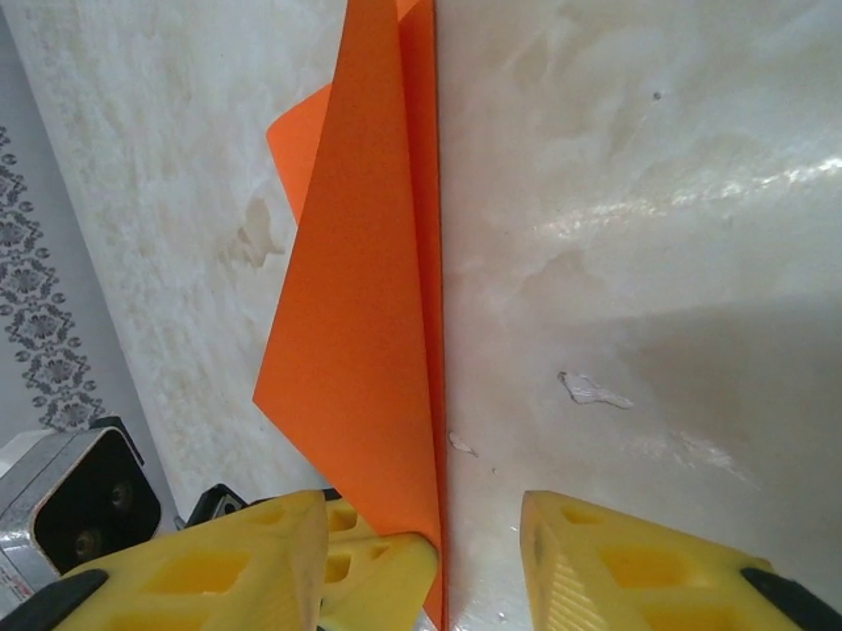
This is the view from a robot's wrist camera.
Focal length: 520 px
What's the along-axis gap between the gripper tips and the thin bright orange paper sheet located at (351, 373), in inches? Leave out the unit.
Answer:
1.7
Estimate how far the thin bright orange paper sheet located at (351, 373) sits to the left or right of the gripper tips. Give it in inches.
Answer:
left by 0.7
